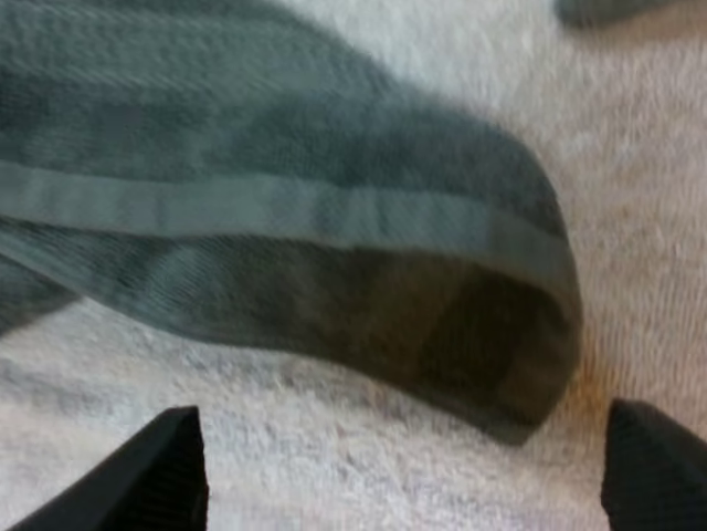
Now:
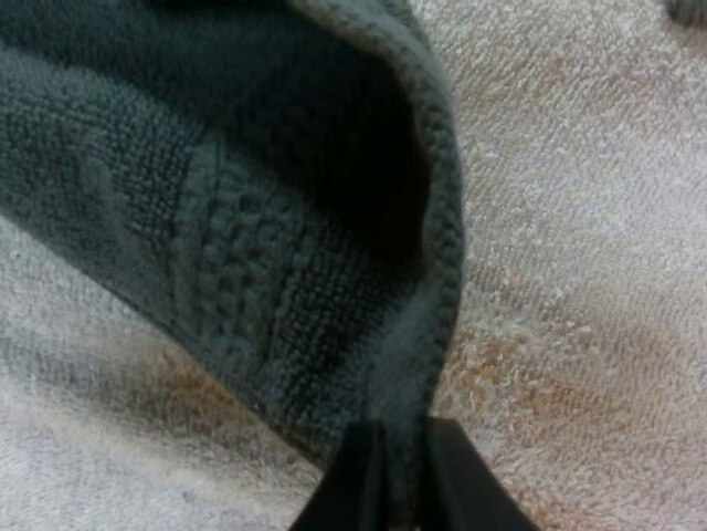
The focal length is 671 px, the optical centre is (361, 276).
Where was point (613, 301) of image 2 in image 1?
hidden
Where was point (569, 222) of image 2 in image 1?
hidden
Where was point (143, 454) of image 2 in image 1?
hidden
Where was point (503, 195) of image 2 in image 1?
hidden
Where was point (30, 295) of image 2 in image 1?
[70, 344]
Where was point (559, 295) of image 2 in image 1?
hidden
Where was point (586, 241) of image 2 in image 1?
hidden
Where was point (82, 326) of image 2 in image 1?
[111, 362]
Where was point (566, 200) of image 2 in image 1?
hidden
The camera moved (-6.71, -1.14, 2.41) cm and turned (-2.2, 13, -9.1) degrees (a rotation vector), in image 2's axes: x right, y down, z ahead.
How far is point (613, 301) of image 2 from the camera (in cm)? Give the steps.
Same point in image 1: hidden, so can't triangulate
Depth by eye ~ 21.7 cm
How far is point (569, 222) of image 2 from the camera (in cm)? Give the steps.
Same point in image 1: hidden, so can't triangulate
Depth by eye ~ 21.3 cm
